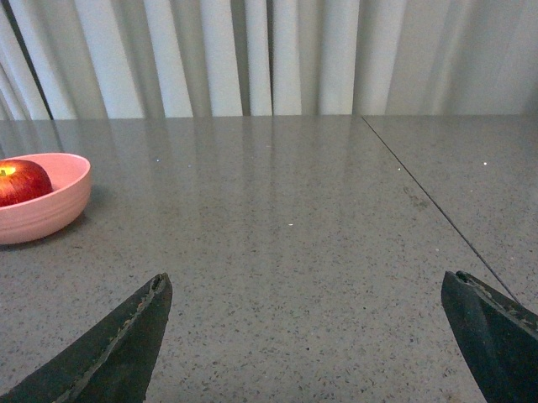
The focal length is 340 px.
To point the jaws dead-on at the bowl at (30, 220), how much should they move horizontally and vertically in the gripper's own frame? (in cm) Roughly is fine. Move 22 cm left and 9 cm down.
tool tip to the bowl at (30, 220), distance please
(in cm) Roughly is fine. 30 cm away.
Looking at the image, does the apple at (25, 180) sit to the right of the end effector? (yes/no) No.
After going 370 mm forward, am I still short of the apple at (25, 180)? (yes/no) No.
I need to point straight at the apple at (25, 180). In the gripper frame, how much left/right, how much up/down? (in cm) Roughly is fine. Shift 25 cm left and 7 cm down.
